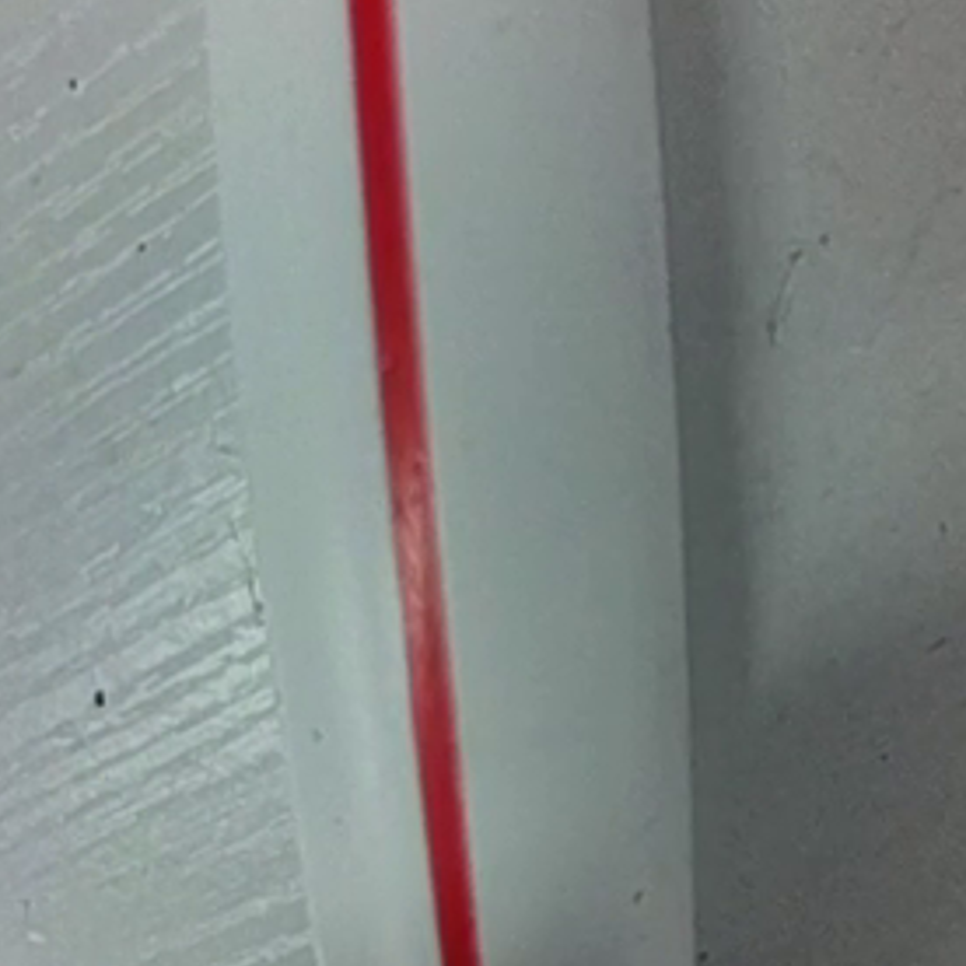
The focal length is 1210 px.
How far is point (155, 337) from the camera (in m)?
0.087
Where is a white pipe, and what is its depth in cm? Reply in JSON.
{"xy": [449, 299], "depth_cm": 6.9}
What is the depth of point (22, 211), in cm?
8.6
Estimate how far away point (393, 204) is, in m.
0.068
